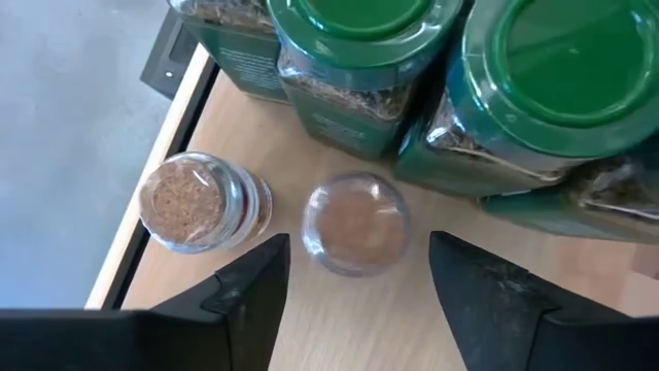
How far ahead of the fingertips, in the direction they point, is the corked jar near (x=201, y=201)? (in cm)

0.7

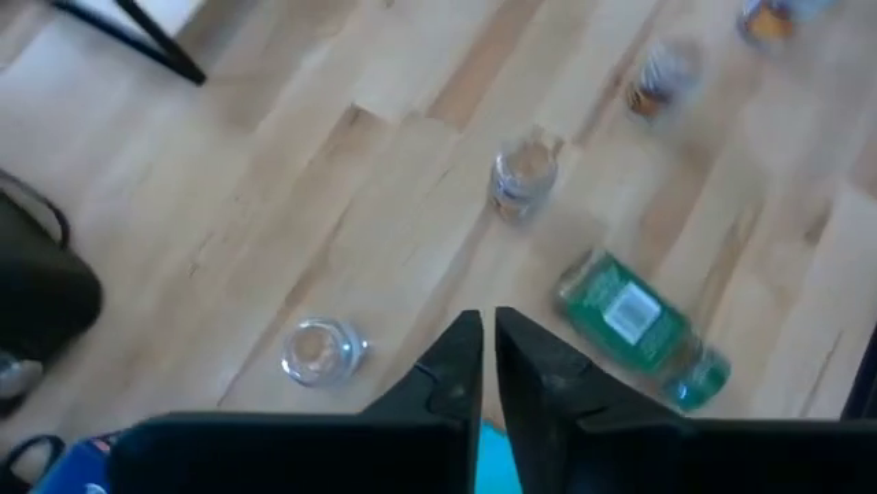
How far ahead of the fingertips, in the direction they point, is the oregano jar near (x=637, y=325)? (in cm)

13.6

